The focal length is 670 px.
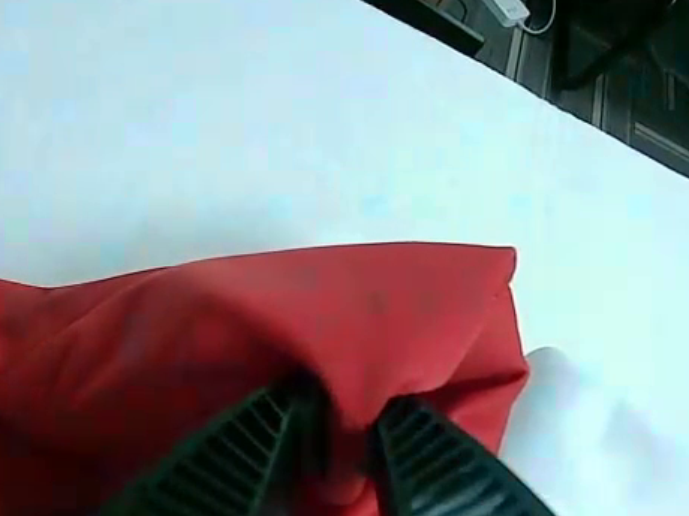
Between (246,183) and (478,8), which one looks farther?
(478,8)

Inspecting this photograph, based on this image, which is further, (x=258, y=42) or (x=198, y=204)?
(x=258, y=42)

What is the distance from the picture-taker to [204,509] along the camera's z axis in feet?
0.309

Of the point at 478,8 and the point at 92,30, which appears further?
the point at 478,8

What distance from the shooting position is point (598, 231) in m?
0.313

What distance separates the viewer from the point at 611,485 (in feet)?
0.627

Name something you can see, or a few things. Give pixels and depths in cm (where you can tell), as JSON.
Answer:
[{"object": "red shirt", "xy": [111, 365]}, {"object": "white shirt", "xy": [634, 486], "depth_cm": 19.4}]

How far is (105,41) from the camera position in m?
0.270

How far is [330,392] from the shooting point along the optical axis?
128 millimetres

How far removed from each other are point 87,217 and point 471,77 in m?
0.195

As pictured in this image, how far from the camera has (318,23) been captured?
0.316 metres

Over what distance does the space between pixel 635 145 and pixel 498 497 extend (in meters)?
1.596

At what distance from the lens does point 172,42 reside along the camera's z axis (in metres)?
0.282

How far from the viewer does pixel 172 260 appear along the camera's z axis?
0.770 feet

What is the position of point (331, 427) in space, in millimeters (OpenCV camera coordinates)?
(-2, 32, 127)

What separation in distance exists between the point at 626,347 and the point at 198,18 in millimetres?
229

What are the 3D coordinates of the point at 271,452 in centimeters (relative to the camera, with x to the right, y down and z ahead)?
(-1.2, 3.1, 10.8)

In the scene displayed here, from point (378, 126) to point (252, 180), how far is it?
6.7cm
